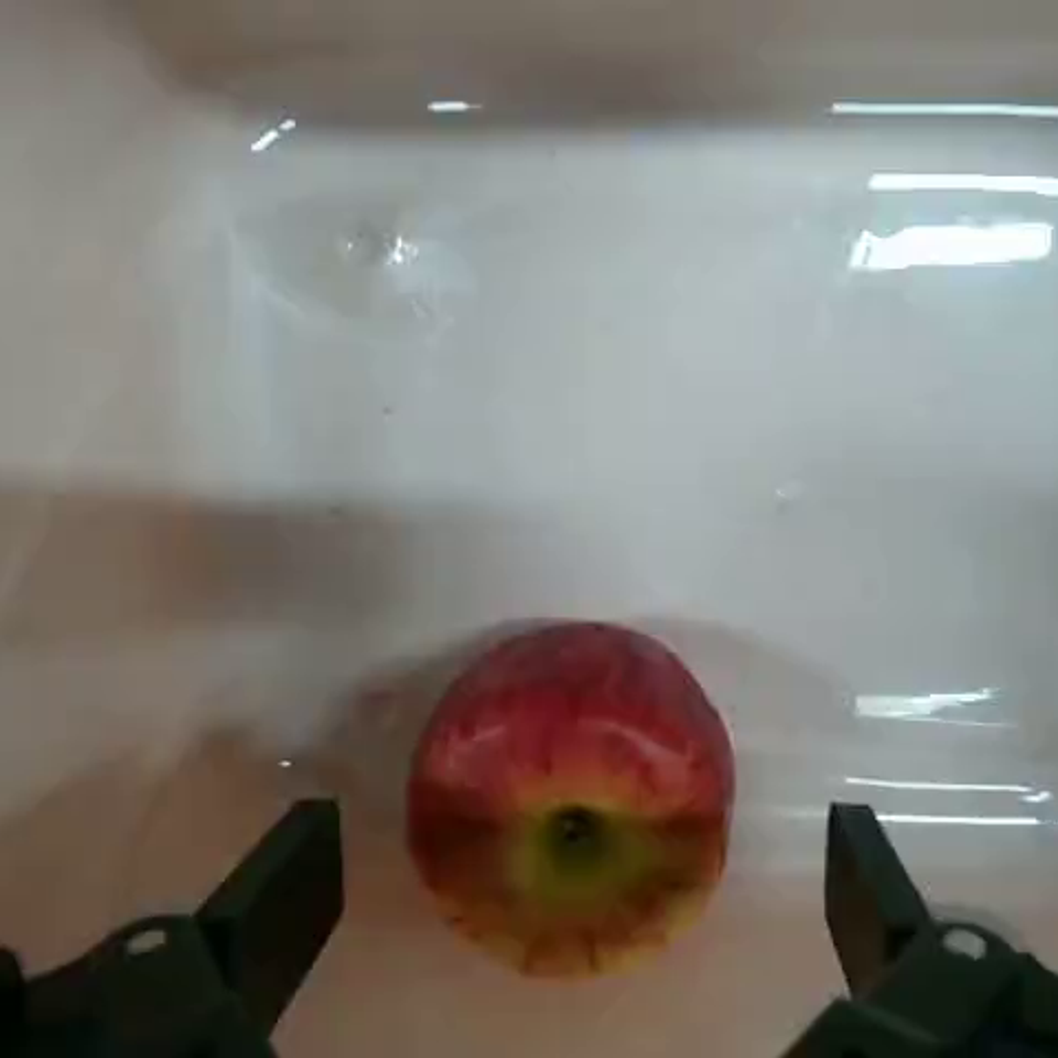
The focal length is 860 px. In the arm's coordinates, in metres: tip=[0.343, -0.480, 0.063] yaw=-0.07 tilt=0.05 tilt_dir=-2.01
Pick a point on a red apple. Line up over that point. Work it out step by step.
Red apple: pixel (574, 761)
Going straight down, the gripper lands at: (590, 811)
Gap right in the image ≈ -0.003 m
Gap up in the image ≈ 0.010 m
Image right, in the arm's axes = (cos(yaw), sin(yaw)) = (cos(-0.07), sin(-0.07)) = (0.998, -0.070)
Image up, in the arm's axes = (-sin(yaw), cos(yaw)) = (0.070, 0.998)
Move = gap right * image right + gap up * image up = -0.003 * (0.998, -0.070) + 0.010 * (0.070, 0.998) = (-0.002, 0.010) m
New position = tip + move = (0.343, -0.480) + (-0.002, 0.010) = (0.341, -0.470) m
Length of the move = sqrt((-0.002)^2 + 0.010^2) = 0.010 m
Already lined up (within 0.02 m)? 0.010 < 0.02, so yes
